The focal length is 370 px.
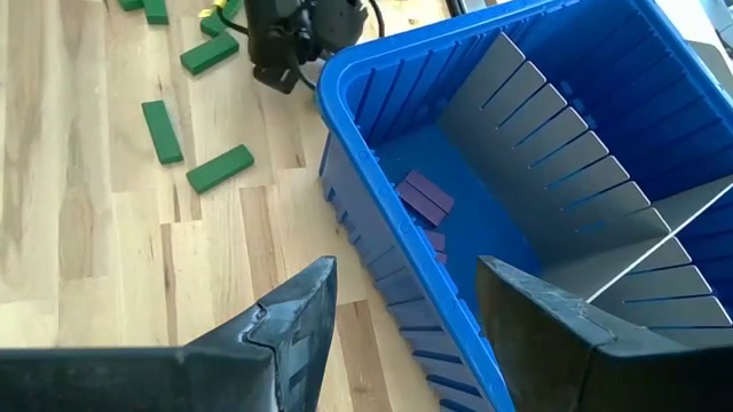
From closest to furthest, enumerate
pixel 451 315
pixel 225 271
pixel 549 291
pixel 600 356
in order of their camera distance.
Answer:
pixel 600 356 → pixel 549 291 → pixel 451 315 → pixel 225 271

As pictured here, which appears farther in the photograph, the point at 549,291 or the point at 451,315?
the point at 451,315

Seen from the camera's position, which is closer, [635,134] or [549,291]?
[549,291]

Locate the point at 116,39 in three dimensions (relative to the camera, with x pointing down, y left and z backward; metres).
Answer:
(-0.205, 0.315, -0.448)

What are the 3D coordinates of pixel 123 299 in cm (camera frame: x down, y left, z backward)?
(9.3, 25.1, -36.7)

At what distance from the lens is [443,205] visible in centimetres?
51.5

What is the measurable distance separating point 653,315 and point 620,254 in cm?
10.8

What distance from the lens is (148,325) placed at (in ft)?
1.21

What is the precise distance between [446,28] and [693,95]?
1.126 feet

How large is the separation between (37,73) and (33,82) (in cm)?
1.2

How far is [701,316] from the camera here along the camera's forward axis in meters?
0.38

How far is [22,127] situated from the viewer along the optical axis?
0.39m

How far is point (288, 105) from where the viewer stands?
0.50 meters

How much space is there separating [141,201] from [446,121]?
16.10 inches

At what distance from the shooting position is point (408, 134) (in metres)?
0.54

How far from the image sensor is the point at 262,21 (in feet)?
1.08

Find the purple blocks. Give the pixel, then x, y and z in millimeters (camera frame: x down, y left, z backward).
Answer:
(422, 200), at (-8, -67, -506)

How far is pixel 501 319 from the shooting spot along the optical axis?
0.288 ft
